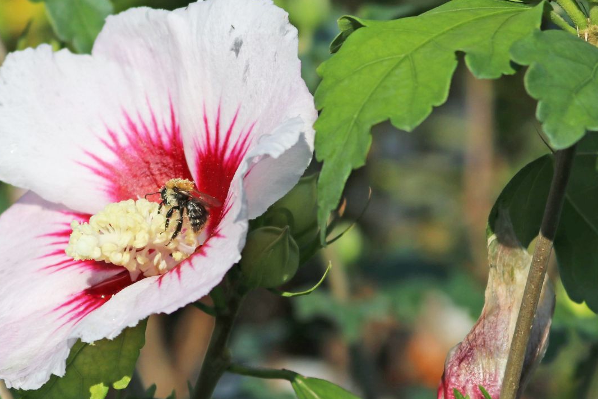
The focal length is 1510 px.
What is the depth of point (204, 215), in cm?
36.5
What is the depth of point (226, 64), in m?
0.35
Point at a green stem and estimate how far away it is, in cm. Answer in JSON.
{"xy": [534, 284], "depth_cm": 32.7}
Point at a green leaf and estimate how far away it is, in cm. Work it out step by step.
Pixel: (406, 76)
Edge pixels: (316, 143), (540, 4)
Size in the image = sqrt((540 - 316)^2 + (143 - 4)^2) = 264 px
Real size ≈ 5.6 cm
Distance = focal length * real size / size in the image = 1510 * 5.6 / 264 = 32.0 cm
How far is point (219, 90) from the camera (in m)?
0.35
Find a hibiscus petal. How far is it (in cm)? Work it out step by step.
Pixel: (226, 89)
Edge pixels: (147, 8), (296, 182)
Size in the image = sqrt((296 - 147)^2 + (182 - 8)^2) = 229 px
Real size ≈ 5.3 cm
Distance = focal length * real size / size in the image = 1510 * 5.3 / 229 = 34.9 cm
